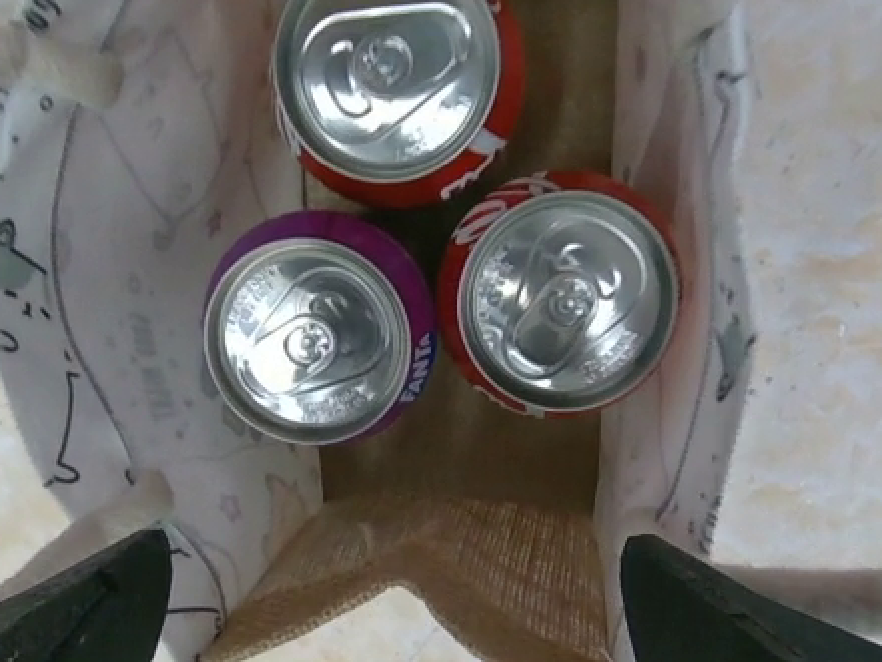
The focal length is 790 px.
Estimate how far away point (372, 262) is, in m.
0.20
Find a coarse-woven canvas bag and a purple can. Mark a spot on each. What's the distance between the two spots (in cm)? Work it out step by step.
Coarse-woven canvas bag: at (118, 194), depth ≈ 21.6 cm
Purple can: at (322, 306), depth ≈ 20.0 cm
Difference in the image plane ≈ 6.8 cm
Depth difference = 21.6 - 20.0 = 1.6 cm
Distance = √(difference in the image plane² + depth difference²) = √(6.8² + 1.6²) = 7.0 cm
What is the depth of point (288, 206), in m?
0.30
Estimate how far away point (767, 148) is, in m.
0.29
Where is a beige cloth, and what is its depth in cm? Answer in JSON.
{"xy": [477, 533], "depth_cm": 25.4}
